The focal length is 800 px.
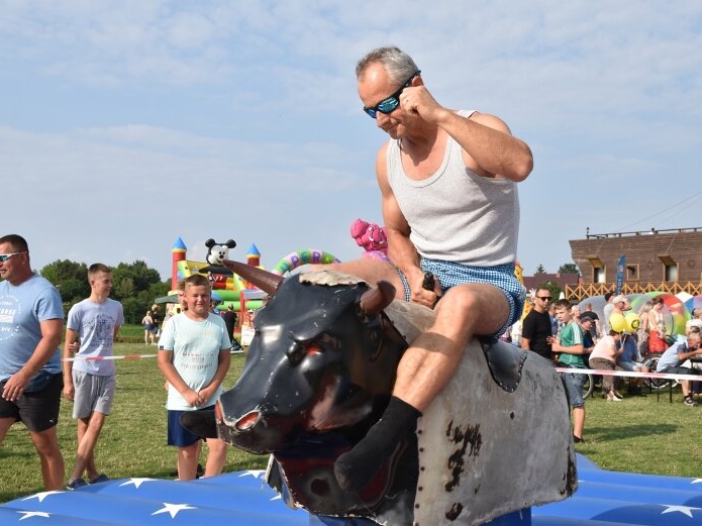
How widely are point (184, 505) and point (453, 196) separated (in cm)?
235

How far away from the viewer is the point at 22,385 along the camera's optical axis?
16.6 feet

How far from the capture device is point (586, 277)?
44276 millimetres

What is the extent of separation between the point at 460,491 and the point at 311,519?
51cm

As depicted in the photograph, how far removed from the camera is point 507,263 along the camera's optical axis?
8.79 ft

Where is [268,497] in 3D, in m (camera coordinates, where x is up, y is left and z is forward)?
(-1.26, 0.44, 4.31)

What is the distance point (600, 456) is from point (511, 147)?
6787mm

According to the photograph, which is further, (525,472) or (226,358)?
(226,358)

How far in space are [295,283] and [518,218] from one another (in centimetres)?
91

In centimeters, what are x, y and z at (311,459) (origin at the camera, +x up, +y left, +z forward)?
(-53, 11, 215)

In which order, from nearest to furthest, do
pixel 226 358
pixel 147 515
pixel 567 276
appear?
1. pixel 147 515
2. pixel 226 358
3. pixel 567 276

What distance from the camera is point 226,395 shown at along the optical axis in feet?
6.60

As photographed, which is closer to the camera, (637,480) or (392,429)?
(392,429)

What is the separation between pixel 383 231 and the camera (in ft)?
25.6

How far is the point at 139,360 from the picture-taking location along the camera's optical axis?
870 inches

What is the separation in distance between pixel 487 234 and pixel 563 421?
740mm

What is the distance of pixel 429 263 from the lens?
9.08ft

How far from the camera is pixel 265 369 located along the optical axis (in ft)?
6.68

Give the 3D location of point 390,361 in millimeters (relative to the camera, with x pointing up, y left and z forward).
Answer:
(-272, -108, 2204)

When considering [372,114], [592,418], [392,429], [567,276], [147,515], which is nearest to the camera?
[392,429]

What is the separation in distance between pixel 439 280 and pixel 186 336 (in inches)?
137

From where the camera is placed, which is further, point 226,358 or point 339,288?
point 226,358

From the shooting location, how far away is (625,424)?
35.2ft
